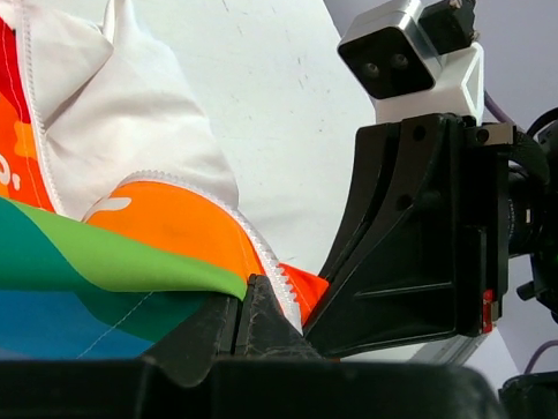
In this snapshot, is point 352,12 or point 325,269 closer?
point 325,269

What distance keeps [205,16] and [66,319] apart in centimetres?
45.1

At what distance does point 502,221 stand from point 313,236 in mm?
285

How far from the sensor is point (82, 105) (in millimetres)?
282

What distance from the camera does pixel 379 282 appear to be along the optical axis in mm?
197

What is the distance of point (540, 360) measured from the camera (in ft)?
2.323

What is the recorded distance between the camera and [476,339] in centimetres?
66.8

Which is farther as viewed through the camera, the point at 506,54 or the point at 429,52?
the point at 506,54

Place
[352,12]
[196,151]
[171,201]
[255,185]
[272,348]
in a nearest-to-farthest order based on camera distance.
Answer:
[272,348]
[171,201]
[196,151]
[255,185]
[352,12]

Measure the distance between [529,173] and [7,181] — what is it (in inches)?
10.36

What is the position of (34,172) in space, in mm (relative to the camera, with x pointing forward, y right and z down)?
(238, -131, -20)

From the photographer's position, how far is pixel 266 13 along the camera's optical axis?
24.24 inches

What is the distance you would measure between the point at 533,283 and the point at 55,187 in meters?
0.297

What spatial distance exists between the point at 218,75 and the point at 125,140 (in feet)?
0.715

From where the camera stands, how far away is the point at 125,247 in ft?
0.400

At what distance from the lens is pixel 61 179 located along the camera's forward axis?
0.265 meters

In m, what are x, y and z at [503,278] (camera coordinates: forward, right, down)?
(0.211, 0.104, 0.032)

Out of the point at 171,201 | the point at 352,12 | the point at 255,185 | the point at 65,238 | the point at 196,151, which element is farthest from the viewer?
the point at 352,12

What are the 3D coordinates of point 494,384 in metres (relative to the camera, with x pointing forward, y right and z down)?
(0.647, 0.310, 0.253)

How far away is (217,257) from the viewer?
0.441 feet

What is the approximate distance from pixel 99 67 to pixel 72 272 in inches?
8.25

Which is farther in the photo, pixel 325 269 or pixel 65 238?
pixel 325 269

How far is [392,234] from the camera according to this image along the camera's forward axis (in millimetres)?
197
